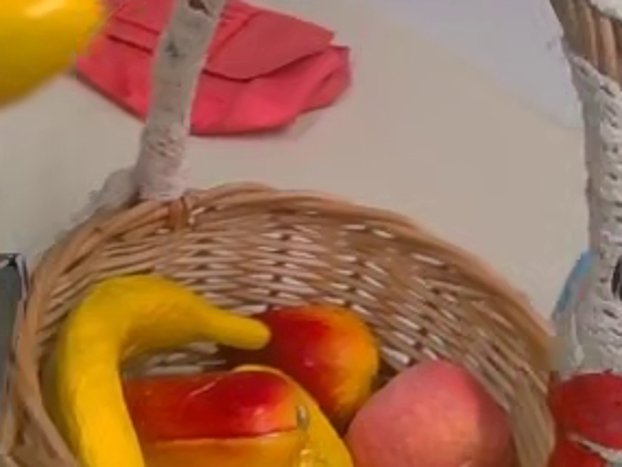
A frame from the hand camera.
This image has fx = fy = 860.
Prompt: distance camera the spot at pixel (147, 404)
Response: About 27.7 centimetres

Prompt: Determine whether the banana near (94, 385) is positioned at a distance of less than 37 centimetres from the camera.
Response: Yes

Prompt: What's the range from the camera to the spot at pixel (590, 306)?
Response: About 19.3 centimetres

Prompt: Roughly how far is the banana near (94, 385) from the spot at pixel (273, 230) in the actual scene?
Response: About 11.4 centimetres

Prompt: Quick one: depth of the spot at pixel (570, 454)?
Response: About 20.1 centimetres

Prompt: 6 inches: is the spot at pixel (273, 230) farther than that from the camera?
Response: Yes

